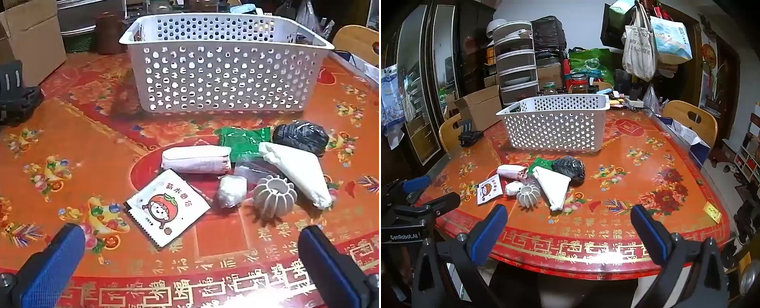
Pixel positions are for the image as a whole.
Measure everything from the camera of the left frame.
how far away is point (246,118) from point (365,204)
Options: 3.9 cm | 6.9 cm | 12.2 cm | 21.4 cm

21.4 cm

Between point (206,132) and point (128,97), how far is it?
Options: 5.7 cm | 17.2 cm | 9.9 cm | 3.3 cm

17.2 cm

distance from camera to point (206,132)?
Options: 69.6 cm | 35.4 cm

35.4 cm

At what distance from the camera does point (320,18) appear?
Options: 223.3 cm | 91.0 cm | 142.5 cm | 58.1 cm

91.0 cm

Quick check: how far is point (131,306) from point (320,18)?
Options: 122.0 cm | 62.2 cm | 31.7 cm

122.0 cm

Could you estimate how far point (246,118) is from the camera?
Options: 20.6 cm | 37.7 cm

37.7 cm

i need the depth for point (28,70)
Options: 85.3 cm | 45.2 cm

45.2 cm

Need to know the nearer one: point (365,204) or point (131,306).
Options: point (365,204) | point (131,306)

point (131,306)

